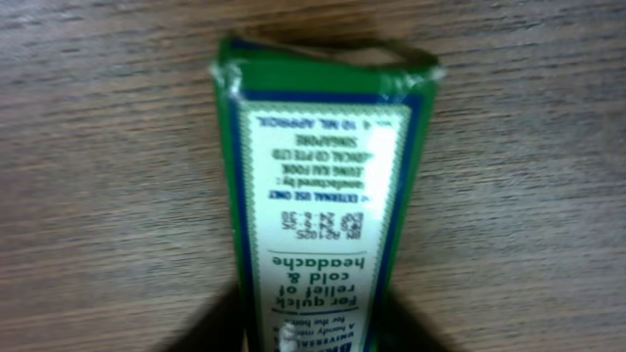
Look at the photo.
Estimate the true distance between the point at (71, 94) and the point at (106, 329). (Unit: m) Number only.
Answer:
0.078
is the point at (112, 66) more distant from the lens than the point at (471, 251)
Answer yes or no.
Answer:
No
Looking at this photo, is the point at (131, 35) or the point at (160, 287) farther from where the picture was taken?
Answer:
point at (160, 287)
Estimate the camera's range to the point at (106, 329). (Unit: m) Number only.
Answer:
0.102
